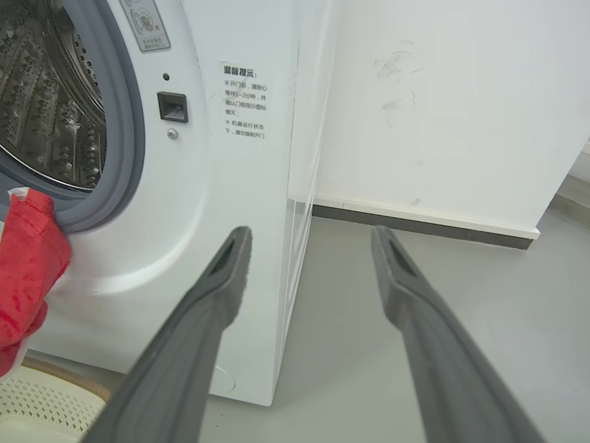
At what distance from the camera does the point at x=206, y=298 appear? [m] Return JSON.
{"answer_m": 0.082}
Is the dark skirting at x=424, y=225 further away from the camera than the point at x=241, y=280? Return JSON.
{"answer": true}
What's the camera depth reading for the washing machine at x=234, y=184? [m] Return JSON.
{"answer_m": 0.252}
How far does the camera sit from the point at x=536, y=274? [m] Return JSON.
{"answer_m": 0.817}
